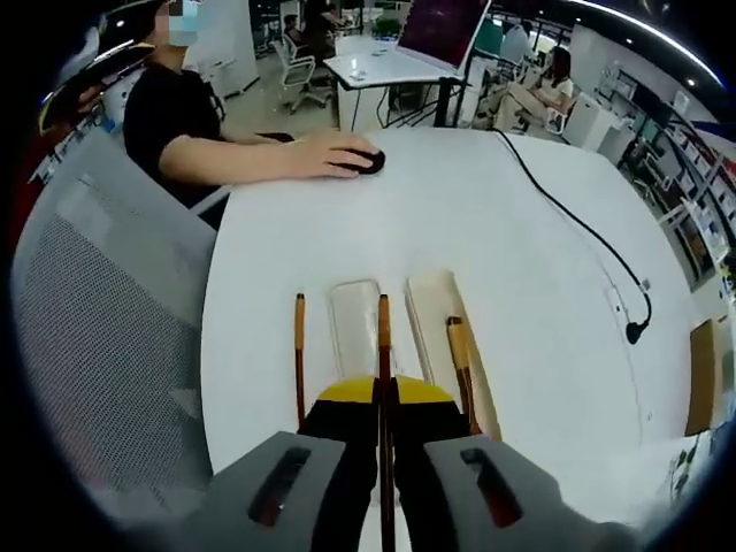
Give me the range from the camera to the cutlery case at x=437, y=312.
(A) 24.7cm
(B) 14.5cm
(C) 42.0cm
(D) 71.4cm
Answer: A
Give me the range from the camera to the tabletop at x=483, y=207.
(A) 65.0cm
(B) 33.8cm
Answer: B
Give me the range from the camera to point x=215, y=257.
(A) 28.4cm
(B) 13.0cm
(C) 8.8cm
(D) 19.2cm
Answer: A
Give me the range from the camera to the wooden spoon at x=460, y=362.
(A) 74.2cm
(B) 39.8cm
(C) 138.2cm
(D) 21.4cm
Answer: D
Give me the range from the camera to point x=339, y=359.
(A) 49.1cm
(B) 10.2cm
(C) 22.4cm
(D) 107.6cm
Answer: C
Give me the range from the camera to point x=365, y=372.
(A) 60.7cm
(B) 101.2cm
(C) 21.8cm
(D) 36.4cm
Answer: C
